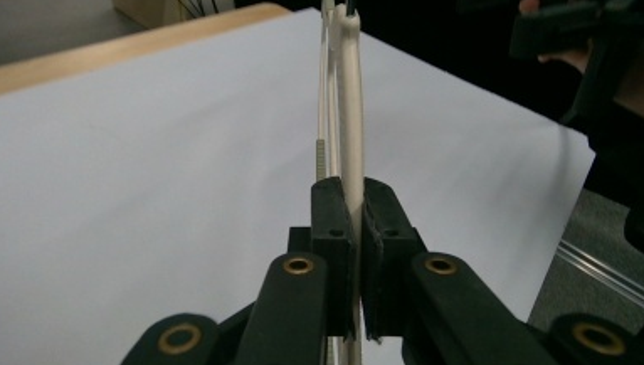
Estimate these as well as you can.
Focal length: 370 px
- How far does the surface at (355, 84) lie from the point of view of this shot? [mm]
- 88 millimeters.
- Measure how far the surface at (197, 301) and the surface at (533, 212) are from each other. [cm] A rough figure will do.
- 32 centimeters or so.
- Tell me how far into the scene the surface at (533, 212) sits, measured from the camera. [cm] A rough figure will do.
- It's about 36 centimeters away.
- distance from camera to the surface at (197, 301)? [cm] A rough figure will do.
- It's roughly 24 centimeters from the lens.
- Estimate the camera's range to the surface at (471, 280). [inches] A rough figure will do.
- Somewhere near 3 inches.
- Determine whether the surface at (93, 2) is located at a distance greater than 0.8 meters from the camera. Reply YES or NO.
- YES
